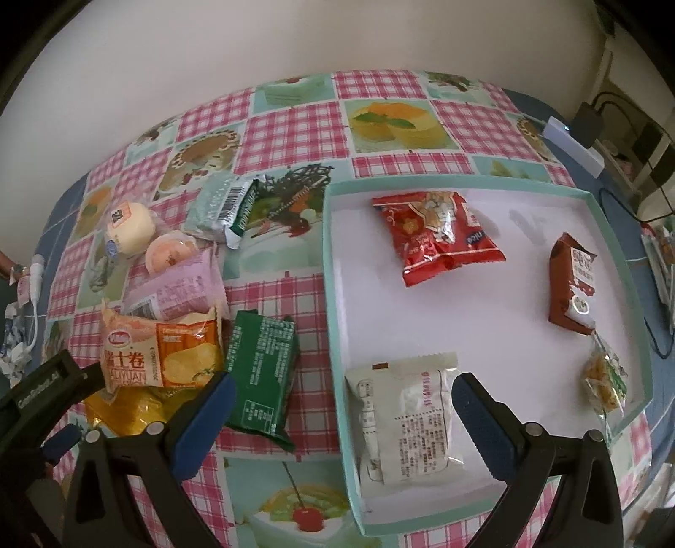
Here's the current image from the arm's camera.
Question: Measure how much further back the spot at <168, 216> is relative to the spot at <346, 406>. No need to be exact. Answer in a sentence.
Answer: Taking the spot at <346, 406> as the reference, the spot at <168, 216> is farther away by 91 mm.

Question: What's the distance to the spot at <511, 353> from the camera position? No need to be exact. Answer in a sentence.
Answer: From where the picture was taken, the spot at <511, 353> is about 151 mm away.

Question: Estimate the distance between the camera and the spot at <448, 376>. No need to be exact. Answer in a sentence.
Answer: The spot at <448, 376> sits 132 mm from the camera.

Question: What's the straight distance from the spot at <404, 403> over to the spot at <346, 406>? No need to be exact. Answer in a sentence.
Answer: Measured in 3D, the distance from the spot at <404, 403> to the spot at <346, 406> is 32 mm.

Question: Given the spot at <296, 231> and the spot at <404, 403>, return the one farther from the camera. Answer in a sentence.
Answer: In terms of distance to the camera, between the spot at <296, 231> and the spot at <404, 403> the larger belongs to the spot at <296, 231>.

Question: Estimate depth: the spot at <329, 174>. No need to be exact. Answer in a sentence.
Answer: The camera depth at the spot at <329, 174> is 222 mm.

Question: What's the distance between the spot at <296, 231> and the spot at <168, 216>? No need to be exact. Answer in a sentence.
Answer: The distance of the spot at <296, 231> from the spot at <168, 216> is about 156 mm.

